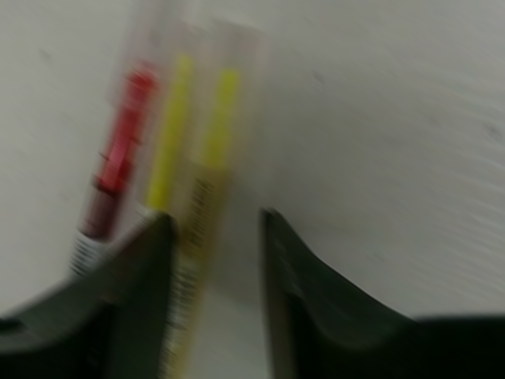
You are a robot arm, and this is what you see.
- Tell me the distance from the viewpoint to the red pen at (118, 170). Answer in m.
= 0.162
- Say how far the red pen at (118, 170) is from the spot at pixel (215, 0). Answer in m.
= 0.058
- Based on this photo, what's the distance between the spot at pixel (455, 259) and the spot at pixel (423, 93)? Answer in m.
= 0.042
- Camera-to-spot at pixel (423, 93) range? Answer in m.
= 0.132
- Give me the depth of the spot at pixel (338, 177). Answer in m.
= 0.144
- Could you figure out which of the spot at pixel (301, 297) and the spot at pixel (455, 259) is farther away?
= spot at pixel (455, 259)
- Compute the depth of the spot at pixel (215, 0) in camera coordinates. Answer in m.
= 0.145
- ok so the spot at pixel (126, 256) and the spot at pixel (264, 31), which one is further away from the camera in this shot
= spot at pixel (264, 31)
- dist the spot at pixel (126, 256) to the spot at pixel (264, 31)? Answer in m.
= 0.071
